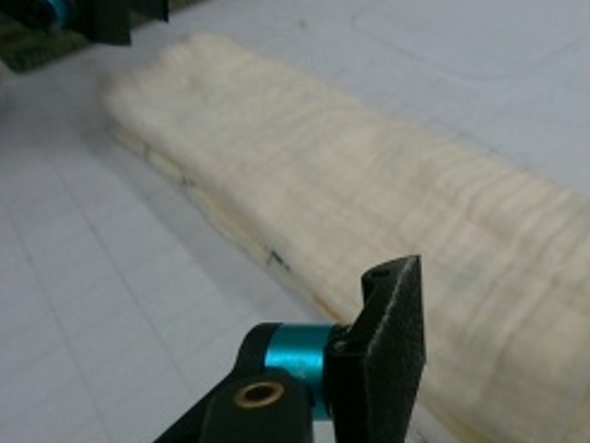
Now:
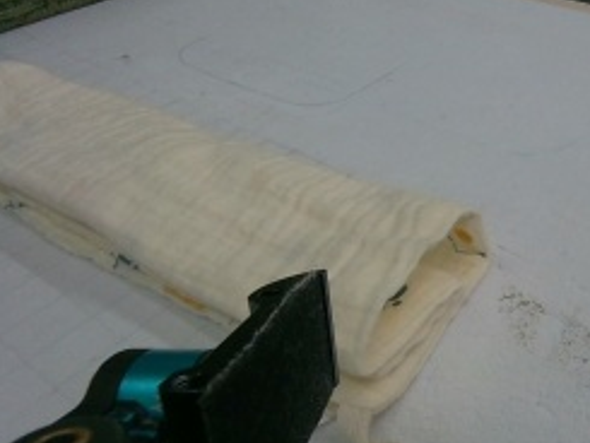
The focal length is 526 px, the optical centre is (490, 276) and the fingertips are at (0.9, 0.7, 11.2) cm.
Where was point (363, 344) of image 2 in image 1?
[553, 441]
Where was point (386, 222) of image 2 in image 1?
[585, 251]
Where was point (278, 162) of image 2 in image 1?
[449, 152]
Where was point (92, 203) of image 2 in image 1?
[250, 191]
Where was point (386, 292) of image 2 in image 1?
out of view
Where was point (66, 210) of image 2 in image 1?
[226, 197]
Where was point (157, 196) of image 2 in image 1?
[314, 188]
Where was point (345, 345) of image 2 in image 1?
[527, 436]
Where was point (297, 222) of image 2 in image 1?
[468, 235]
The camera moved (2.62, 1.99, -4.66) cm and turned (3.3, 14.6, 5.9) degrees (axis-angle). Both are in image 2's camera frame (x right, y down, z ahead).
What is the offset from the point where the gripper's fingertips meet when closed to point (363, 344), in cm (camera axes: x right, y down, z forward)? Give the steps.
Same point in image 1: (553, 441)
Lens distortion: small
Without the rotation = (553, 441) rotated by (-3.3, -14.6, -5.9) degrees = (437, 474)
Parallax in y = 474 - 344 = 130 px
Pixels from centre = 474 - 276 = 198 px
Depth = (focal length * move down - pixels from centre * move ahead) / parallax = (526 * 1.99 - 198 * (-4.66)) / 130 = (1046.74 - (-922.68)) / 130 = 1969.42 / 130 = 15.1 cm
Right of the camera = (x - centre x) * depth / focal length = (363 - 490) * 15.1 / 526 = -3.6 cm
Down from the camera = (y - centre y) * depth / focal length = (344 - 276) * 15.1 / 526 = 2.0 cm
Offset = (right, down, depth) - fingertips = (-3.6, 2.0, 15.1) - (0.9, 0.7, 11.2) = (-4.5, 1.3, 3.9) cm
Between the fingers? no
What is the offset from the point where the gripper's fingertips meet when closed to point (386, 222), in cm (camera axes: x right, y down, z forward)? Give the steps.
Same point in image 1: (585, 251)
Lens distortion: small
Without the rotation = (585, 251) rotated by (-3.3, -14.6, -5.9) degrees = (449, 279)
Parallax in x = 449 - 386 = 63 px
Pixels from centre = 449 - 490 = -41 px
Depth = (focal length * move right - pixels from centre * move ahead) / parallax = (526 * 2.62 - (-41) * (-4.66)) / 63 = (1378.12 - 191.06) / 63 = 1187.06 / 63 = 18.8 cm
Right of the camera = (x - centre x) * depth / focal length = (386 - 490) * 18.8 / 526 = -3.7 cm
Down from the camera = (y - centre y) * depth / focal length = (222 - 276) * 18.8 / 526 = -1.9 cm
Offset = (right, down, depth) - fingertips = (-3.7, -1.9, 18.8) - (0.9, 0.7, 11.2) = (-4.6, -2.6, 7.6) cm
Between the fingers? no
